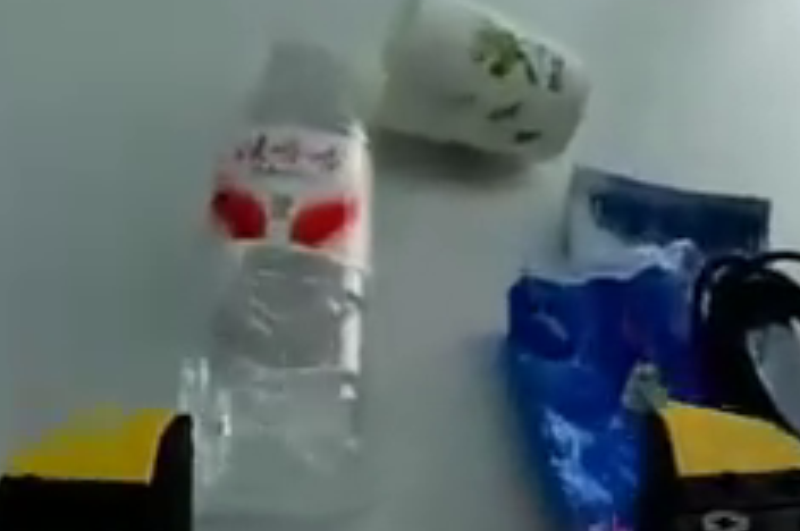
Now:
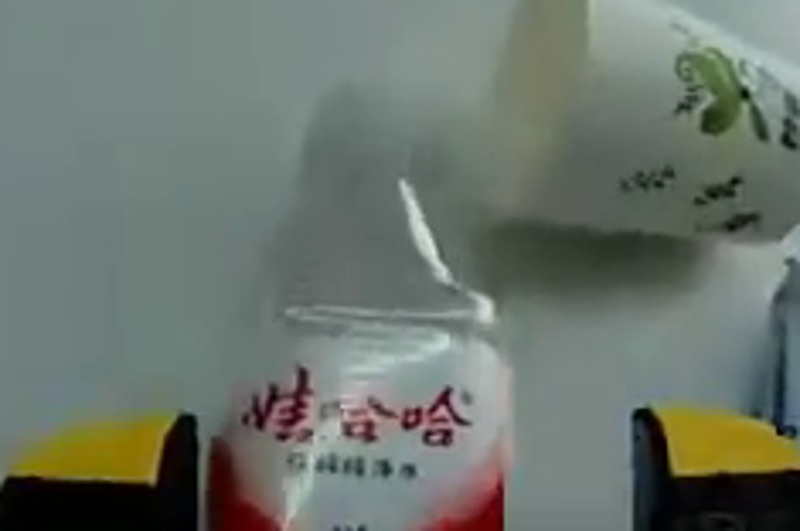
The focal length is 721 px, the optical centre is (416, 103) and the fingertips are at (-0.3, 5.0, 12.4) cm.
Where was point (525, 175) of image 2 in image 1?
[380, 101]
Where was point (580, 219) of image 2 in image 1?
[417, 129]
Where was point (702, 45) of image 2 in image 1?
[497, 28]
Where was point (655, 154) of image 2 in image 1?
[462, 88]
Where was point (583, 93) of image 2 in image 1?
[413, 50]
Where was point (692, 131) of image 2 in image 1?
[485, 74]
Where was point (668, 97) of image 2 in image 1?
[468, 53]
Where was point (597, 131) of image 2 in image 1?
[423, 73]
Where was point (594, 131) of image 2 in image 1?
[421, 73]
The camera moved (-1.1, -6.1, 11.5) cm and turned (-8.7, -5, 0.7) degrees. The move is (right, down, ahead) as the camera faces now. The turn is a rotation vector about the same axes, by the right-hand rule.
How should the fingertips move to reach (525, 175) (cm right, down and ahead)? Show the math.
Match in image 1: (380, 101)
Lens distortion: small
With the camera's turn undone = (380, 101) rotated by (8.7, 5, -0.7) degrees = (442, -9)
Disparity in y = -9 - 175 = -184 px
Pixels from centre = -9 - 103 = -112 px
Depth = (focal length * move down - pixels from centre * move ahead) / disparity = (721 * (-6.1) - (-112) * 11.5) / (-184) = (-4398.1 - (-1288)) / (-184) = -3110.1 / (-184) = 16.9 cm
Right of the camera = (x - centre x) * depth / focal length = (525 - 416) * 16.9 / 721 = 2.6 cm
Down from the camera = (y - centre y) * depth / focal length = (175 - 103) * 16.9 / 721 = 1.7 cm
From the fingertips = (right, down, depth) - fingertips = (2.6, 1.7, 16.9) - (-0.3, 5.0, 12.4) = (2.9, -3.3, 4.5) cm
Between the fingers? no
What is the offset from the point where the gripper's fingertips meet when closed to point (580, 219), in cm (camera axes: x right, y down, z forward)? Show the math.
Match in image 1: (417, 129)
Lens distortion: small
With the camera's turn undone = (417, 129) rotated by (8.7, 5, -0.7) degrees = (480, 19)
Disparity in y = 19 - 219 = -200 px
Pixels from centre = 19 - 103 = -84 px
Depth = (focal length * move down - pixels from centre * move ahead) / disparity = (721 * (-6.1) - (-84) * 11.5) / (-200) = (-4398.1 - (-966)) / (-200) = -3432.1 / (-200) = 17.2 cm
Right of the camera = (x - centre x) * depth / focal length = (580 - 416) * 17.2 / 721 = 3.9 cm
Down from the camera = (y - centre y) * depth / focal length = (219 - 103) * 17.2 / 721 = 2.8 cm
From the fingertips = (right, down, depth) - fingertips = (3.9, 2.8, 17.2) - (-0.3, 5.0, 12.4) = (4.2, -2.2, 4.8) cm
Between the fingers? no
